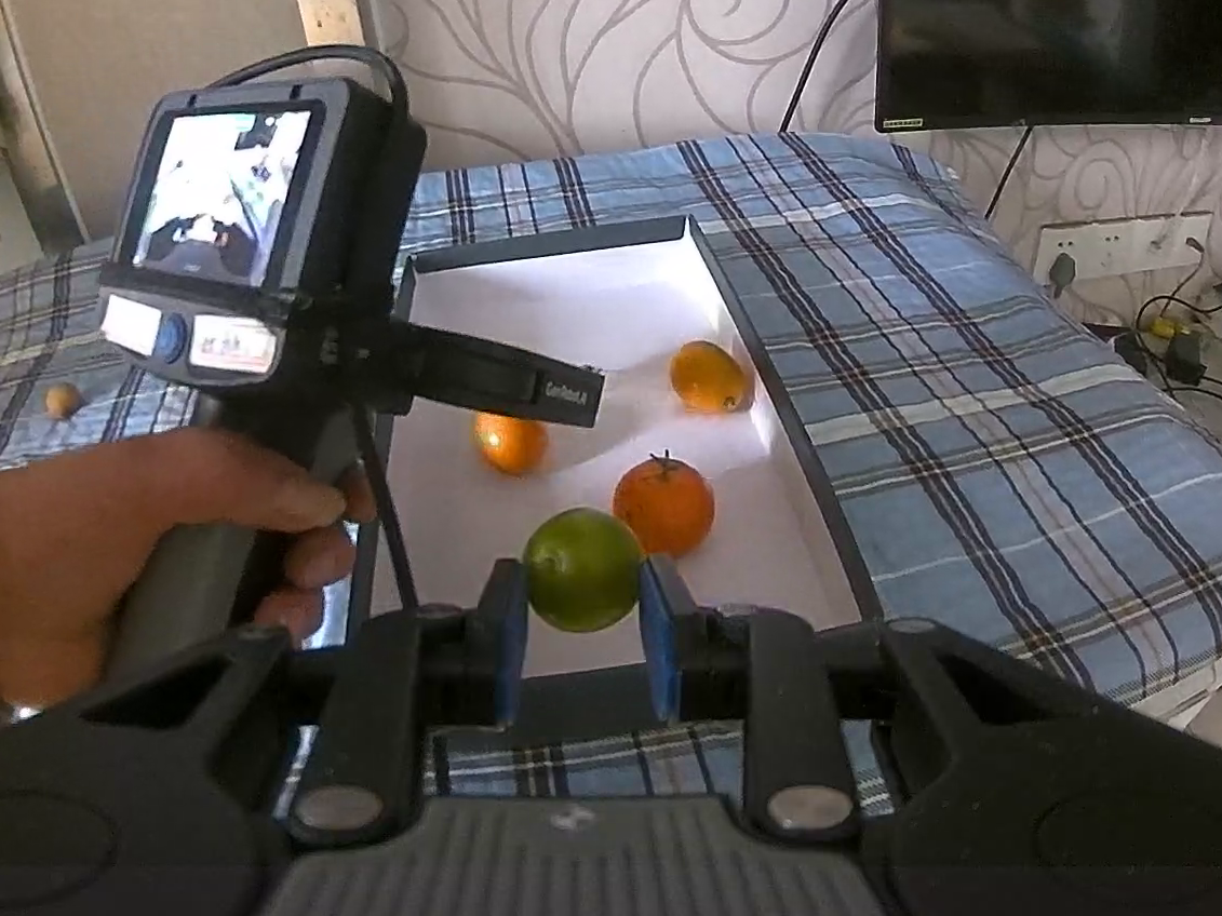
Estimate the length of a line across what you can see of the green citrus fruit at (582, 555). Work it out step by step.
Actual size: about 2.2 cm
Edges: (582, 508), (582, 632)
Size in pixels = 632 - 508 = 124 px
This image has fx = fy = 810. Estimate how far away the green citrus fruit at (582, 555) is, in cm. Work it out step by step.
Distance = focal length * actual size / size in pixels = 810 * 2.2 / 124 = 14.4 cm
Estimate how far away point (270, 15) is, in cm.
60.2
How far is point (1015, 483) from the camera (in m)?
0.32
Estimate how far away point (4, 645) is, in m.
0.14
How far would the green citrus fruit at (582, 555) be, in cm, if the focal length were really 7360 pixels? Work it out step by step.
Distance = focal length * actual size / size in pixels = 7360 * 2.2 / 124 = 130.6 cm
